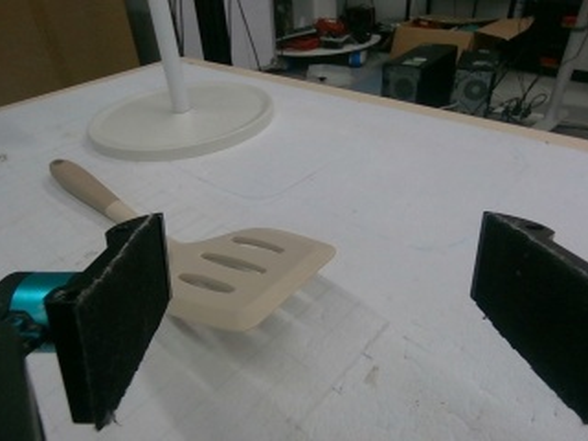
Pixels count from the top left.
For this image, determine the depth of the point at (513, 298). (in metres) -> about 0.088 m
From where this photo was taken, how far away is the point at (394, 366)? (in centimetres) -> about 18.6 cm
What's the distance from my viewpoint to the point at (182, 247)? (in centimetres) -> about 24.4 cm
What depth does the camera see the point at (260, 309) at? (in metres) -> about 0.161 m
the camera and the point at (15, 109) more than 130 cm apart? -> no
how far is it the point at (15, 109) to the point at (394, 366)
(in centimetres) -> about 60.1 cm
